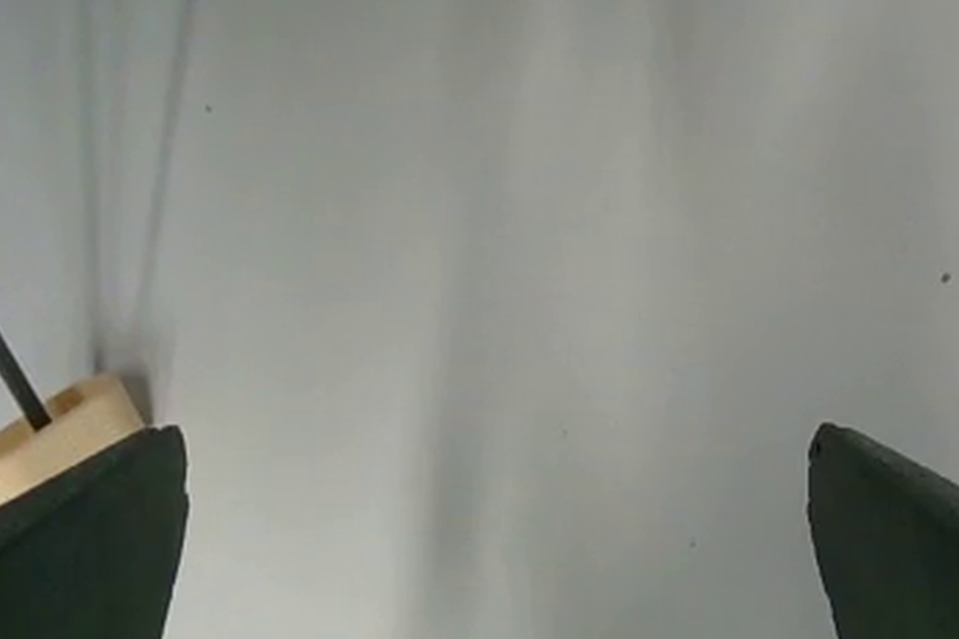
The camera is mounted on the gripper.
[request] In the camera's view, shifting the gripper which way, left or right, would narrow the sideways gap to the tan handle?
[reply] left
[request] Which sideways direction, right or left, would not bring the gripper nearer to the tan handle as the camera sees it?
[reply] right
